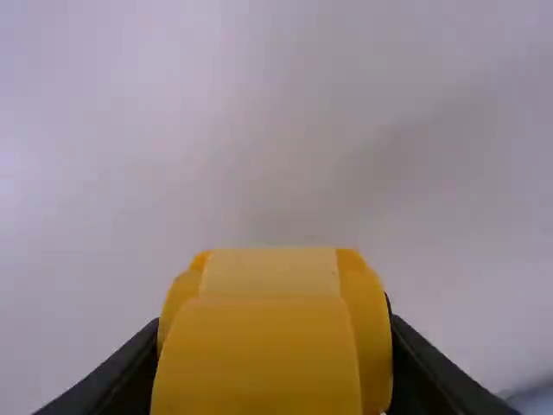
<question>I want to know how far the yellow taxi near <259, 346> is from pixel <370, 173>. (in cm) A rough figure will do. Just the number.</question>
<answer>11</answer>
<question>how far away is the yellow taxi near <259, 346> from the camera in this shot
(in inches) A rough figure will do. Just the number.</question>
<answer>2</answer>
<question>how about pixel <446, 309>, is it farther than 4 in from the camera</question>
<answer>Yes</answer>
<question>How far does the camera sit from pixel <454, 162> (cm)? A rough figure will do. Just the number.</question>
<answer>15</answer>
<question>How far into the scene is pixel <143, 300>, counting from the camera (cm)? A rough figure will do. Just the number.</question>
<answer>18</answer>
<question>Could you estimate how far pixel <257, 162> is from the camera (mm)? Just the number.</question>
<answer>144</answer>
